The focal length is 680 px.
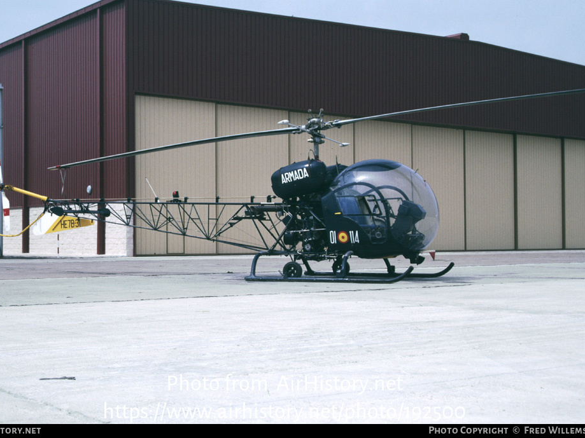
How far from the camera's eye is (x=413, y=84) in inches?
1454

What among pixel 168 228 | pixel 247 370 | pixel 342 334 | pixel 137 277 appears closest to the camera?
pixel 247 370

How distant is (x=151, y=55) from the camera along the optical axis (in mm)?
29651

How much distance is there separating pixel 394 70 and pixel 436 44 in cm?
326

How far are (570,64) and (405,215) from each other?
115 feet

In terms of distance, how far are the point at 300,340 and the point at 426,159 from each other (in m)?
32.9

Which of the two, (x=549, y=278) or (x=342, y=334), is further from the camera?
(x=549, y=278)

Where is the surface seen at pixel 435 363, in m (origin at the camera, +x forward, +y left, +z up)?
(5.17, -1.09, -1.10)

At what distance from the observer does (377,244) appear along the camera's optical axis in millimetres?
13058

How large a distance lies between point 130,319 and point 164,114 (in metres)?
23.6

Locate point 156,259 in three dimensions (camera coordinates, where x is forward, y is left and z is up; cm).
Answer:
(2738, 550, -162)

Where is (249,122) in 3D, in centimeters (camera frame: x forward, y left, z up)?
(3267, 205, 465)

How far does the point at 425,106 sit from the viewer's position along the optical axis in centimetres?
3746

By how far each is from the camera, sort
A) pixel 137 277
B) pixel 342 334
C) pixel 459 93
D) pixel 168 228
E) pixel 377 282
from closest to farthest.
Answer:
1. pixel 342 334
2. pixel 377 282
3. pixel 137 277
4. pixel 168 228
5. pixel 459 93

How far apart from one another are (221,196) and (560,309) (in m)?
24.7

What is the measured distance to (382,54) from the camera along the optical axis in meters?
36.1

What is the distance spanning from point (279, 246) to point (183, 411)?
37.9ft

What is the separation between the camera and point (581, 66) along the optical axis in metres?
43.7

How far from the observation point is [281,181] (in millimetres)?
14436

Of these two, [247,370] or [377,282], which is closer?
[247,370]

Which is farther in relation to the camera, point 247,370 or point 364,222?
point 364,222

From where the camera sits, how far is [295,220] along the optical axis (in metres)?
14.5

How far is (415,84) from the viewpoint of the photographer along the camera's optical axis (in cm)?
3695
